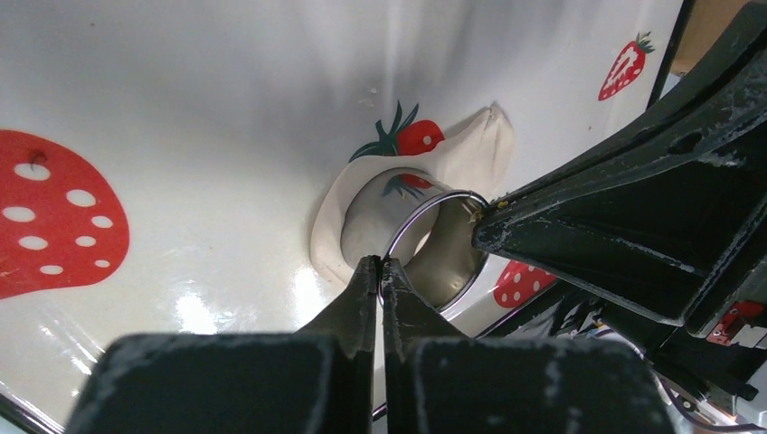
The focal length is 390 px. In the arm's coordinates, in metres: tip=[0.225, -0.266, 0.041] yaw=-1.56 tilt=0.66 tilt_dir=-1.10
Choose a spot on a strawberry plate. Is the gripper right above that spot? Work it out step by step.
Strawberry plate: at (193, 110)
Going straight down, the gripper lands at: (355, 242)
Error right in the picture ≈ -0.045 m
Error up in the picture ≈ 0.062 m
Picture right, in the arm's axes = (cos(yaw), sin(yaw)) = (cos(-1.56), sin(-1.56)) = (0.011, -1.000)
Picture up, in the arm's axes = (-sin(yaw), cos(yaw)) = (1.000, 0.011)
Move = error right * picture right + error up * picture up = -0.045 * (0.011, -1.000) + 0.062 * (1.000, 0.011) = (0.062, 0.046) m
New position = tip + move = (0.225, -0.266) + (0.062, 0.046) = (0.287, -0.220) m
Length of the move = sqrt(0.062^2 + 0.046^2) = 0.077 m
Lined up (within 0.02 m)? 0.077 >= 0.02, so no
